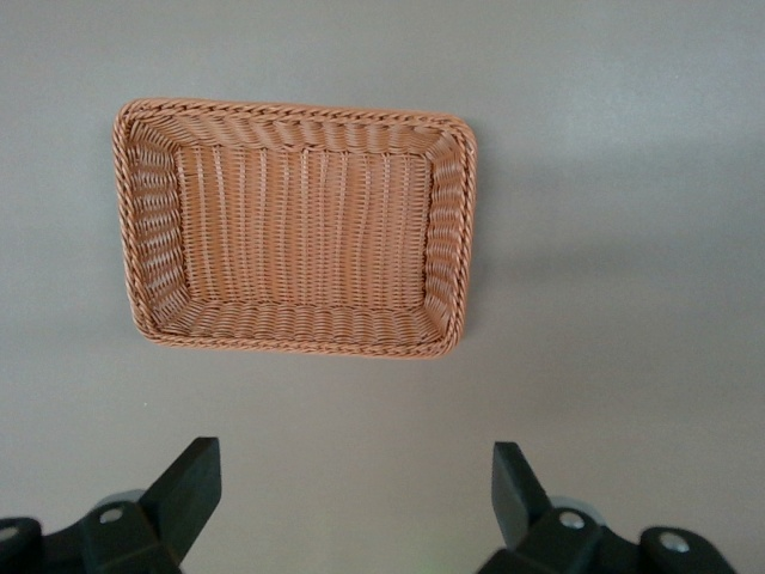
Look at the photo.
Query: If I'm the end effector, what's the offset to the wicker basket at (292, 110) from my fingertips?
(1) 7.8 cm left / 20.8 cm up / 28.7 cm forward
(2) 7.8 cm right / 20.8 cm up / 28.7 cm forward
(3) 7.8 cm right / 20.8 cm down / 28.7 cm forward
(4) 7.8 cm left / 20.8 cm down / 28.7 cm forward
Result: 1
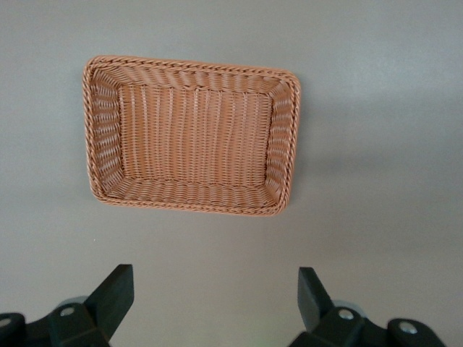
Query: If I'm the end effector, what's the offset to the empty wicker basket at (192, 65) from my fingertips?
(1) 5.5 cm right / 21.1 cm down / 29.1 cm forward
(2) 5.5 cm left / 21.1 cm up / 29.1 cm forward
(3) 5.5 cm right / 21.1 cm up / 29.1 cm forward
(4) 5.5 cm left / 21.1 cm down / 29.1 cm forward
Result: 2
